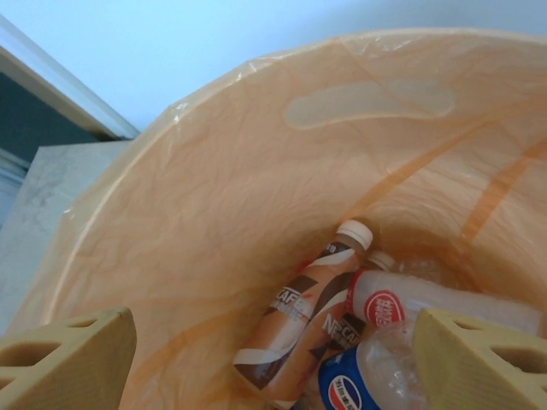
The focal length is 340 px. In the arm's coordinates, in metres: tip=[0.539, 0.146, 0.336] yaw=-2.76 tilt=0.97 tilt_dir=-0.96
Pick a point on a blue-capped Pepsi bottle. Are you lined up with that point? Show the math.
Blue-capped Pepsi bottle: pixel (371, 376)
Spot straight below the gripper: (352, 353)
Gap right in the picture ≈ 0.011 m
Gap up in the picture ≈ -0.014 m
Picture right, in the arm's axes = (cos(yaw), sin(yaw)) = (cos(-2.76), sin(-2.76)) = (-0.928, -0.372)
Picture up, in the arm's axes = (-sin(yaw), cos(yaw)) = (0.372, -0.928)
Move = gap right × picture right + gap up × picture up = 0.011 × (-0.928, -0.372) + (-0.014) × (0.372, -0.928) = (-0.015, 0.009) m
Target = tip + move = (0.539, 0.146) + (-0.015, 0.009) = (0.524, 0.155) m
Distance to move = √((-0.015)² + 0.009²) = 0.017 m
Lined up (within 0.02 m)? 0.017 < 0.02, so yes
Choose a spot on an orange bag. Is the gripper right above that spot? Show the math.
Orange bag: pixel (411, 131)
Spot straight below the gripper: (352, 353)
Gap right in the picture ≈ 0.057 m
Gap up in the picture ≈ 0.113 m
Picture right, in the arm's axes = (cos(yaw), sin(yaw)) = (cos(-2.76), sin(-2.76)) = (-0.928, -0.372)
Picture up, in the arm's axes = (-sin(yaw), cos(yaw)) = (0.372, -0.928)
Move = gap right × picture right + gap up × picture up = 0.057 × (-0.928, -0.372) + 0.113 × (0.372, -0.928) = (-0.011, -0.126) m
Target = tip + move = (0.539, 0.146) + (-0.011, -0.126) = (0.528, 0.020) m
Distance to move = √((-0.011)² + (-0.126)²) = 0.126 m
Lined up (within 0.02 m)? 0.126 ≥ 0.02, so no
